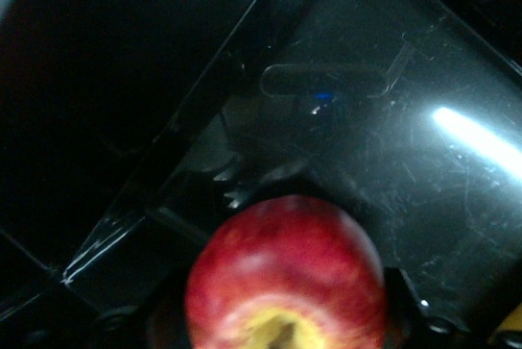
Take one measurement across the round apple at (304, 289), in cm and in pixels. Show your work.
True size ≈ 6.7 cm
Edge pixels: (186, 289), (384, 289)
Size in pixels = 384 - 186 = 198 px
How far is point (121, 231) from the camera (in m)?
0.179
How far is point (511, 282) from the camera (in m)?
0.172
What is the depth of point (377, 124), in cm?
16.3
